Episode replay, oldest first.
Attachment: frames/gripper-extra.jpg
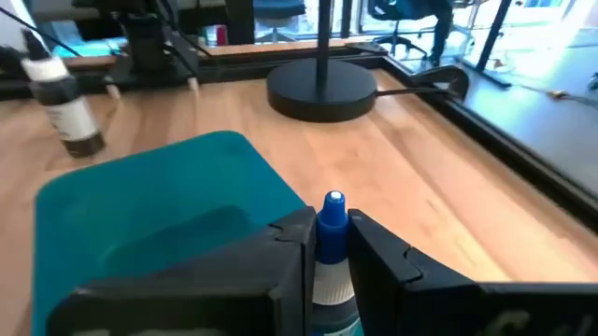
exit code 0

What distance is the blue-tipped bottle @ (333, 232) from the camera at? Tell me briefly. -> Estimated at 9.3 cm.
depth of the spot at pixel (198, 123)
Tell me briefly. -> Maybe 36.6 cm.
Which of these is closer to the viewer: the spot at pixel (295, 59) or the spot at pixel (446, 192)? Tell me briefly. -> The spot at pixel (446, 192) is closest.
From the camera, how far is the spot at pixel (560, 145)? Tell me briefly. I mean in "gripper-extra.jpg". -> 187.4 cm from the camera.
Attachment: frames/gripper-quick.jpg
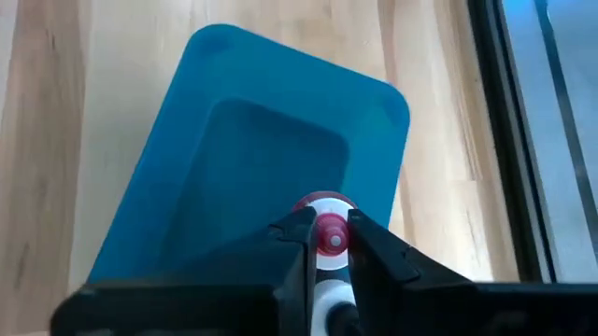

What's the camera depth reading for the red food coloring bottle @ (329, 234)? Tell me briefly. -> Roughly 9.9 cm.
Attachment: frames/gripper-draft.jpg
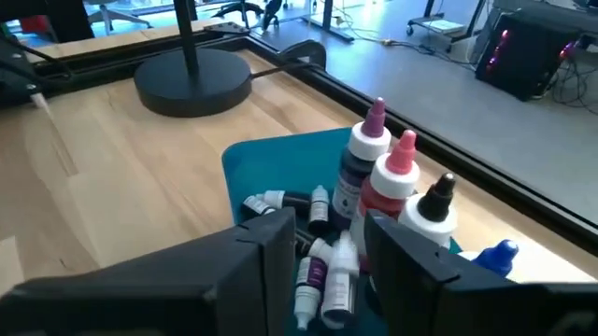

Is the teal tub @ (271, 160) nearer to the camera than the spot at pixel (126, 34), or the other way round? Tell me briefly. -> The teal tub @ (271, 160) is nearer the lens.
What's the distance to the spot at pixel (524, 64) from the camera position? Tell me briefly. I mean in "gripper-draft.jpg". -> Estimated at 220.5 cm.
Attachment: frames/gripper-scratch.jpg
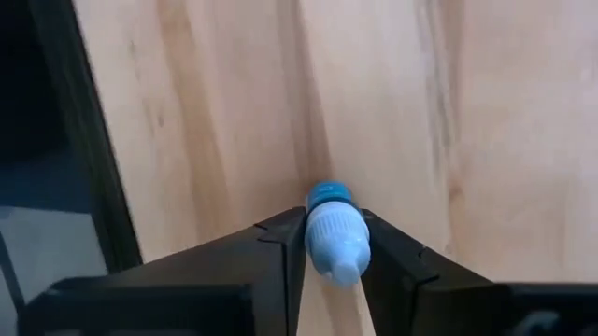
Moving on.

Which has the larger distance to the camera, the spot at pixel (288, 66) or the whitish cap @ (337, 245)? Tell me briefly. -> The spot at pixel (288, 66), by depth.
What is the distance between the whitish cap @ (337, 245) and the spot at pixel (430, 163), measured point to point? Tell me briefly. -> roughly 4.9 cm
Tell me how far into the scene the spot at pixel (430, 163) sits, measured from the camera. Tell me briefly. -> Around 10.4 cm.
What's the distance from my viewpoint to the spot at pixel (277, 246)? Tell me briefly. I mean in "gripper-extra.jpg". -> Estimated at 7.0 cm.
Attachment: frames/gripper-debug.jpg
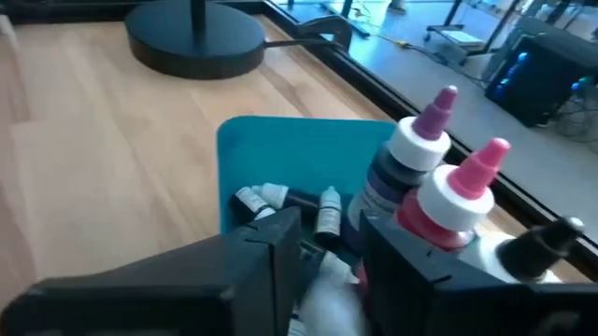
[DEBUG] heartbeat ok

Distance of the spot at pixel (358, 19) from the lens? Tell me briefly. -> The depth is 307.7 cm.
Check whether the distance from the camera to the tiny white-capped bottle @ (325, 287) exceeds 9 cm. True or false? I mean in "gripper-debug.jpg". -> true
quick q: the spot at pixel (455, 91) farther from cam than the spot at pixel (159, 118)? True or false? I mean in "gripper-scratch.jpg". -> false
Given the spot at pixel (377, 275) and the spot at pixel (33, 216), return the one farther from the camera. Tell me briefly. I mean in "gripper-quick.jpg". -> The spot at pixel (33, 216) is further away.
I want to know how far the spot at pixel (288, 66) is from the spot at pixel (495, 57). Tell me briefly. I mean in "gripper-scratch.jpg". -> Best guess: 6.8 cm.
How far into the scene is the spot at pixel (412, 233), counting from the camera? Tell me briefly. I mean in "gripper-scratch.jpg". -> Its depth is about 10.9 cm.
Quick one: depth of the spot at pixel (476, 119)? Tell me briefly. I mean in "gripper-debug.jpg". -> 219.8 cm.
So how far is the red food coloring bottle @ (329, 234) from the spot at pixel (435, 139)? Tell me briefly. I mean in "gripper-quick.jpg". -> Straight line: 18.3 cm.
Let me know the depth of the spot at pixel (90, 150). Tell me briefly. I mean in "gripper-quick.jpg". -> Roughly 18.8 cm from the viewpoint.
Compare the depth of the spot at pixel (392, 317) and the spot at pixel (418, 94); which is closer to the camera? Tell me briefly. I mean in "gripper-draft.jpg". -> It's the spot at pixel (392, 317).
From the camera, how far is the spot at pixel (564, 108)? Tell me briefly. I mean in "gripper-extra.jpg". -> It's roughly 226.0 cm from the lens.
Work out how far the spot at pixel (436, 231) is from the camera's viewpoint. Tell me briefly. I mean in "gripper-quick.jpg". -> Around 23.0 cm.
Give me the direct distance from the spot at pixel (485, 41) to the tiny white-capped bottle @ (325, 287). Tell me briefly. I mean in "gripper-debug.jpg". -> approx 341.7 cm
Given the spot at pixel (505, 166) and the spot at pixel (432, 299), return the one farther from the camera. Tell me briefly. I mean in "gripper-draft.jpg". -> Probably the spot at pixel (505, 166).
